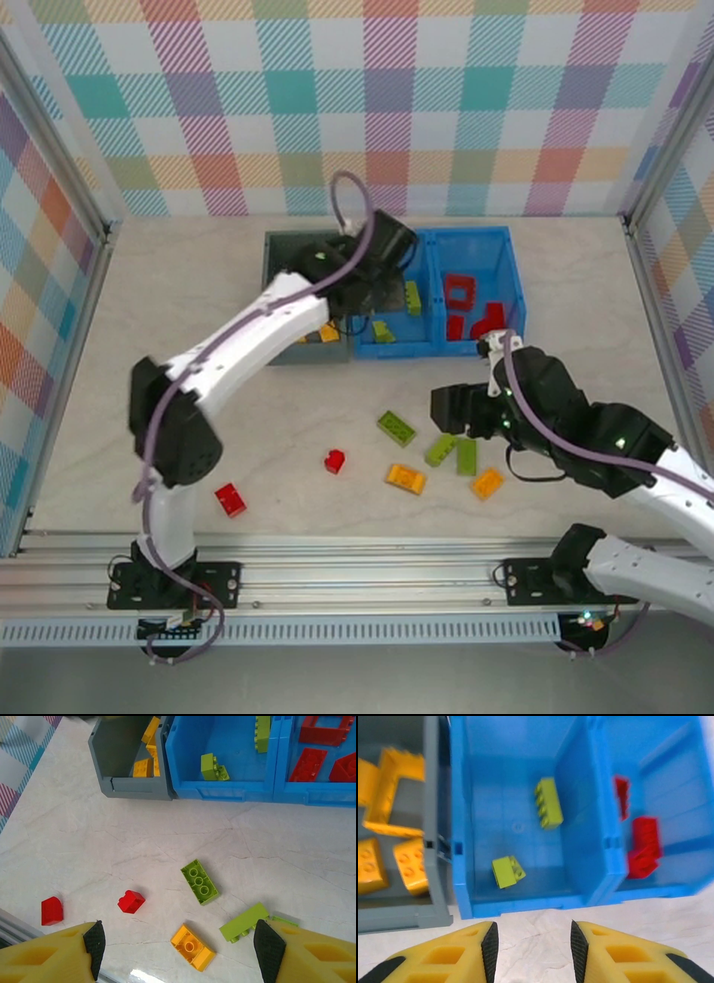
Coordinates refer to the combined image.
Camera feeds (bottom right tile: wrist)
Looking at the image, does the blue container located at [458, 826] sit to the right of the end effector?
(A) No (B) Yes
A
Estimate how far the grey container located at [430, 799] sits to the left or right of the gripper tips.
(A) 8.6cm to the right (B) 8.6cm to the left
B
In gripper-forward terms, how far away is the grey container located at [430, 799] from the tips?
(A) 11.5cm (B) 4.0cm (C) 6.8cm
A
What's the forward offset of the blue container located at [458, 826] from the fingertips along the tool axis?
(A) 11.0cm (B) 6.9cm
A
